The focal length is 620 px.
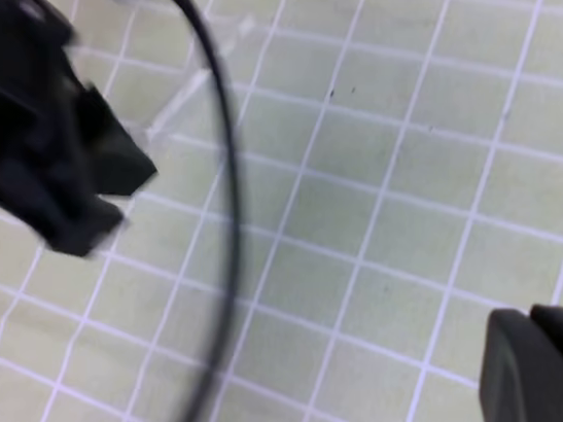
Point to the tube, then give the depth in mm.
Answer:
(192, 91), 378 mm

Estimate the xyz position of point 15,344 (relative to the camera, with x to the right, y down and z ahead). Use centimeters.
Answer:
(-15.4, 7.8, 36.7)

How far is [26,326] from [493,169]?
0.905ft

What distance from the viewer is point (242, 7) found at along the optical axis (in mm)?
383

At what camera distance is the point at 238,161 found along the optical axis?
35.8cm

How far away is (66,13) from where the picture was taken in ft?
1.37

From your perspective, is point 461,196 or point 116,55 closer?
point 461,196

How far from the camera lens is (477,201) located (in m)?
0.32

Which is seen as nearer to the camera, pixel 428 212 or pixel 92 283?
pixel 428 212

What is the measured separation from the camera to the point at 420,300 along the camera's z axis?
311 millimetres

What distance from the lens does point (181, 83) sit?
1.251ft

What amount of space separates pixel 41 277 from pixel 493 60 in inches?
11.13

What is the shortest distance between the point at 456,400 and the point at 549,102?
15.5 centimetres

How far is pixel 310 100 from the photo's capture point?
355 millimetres

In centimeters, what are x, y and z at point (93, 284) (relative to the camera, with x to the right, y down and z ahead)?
(-10.9, 4.3, 36.3)

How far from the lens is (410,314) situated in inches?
12.22

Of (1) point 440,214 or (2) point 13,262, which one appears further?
(2) point 13,262

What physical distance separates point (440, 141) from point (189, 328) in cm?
16.7
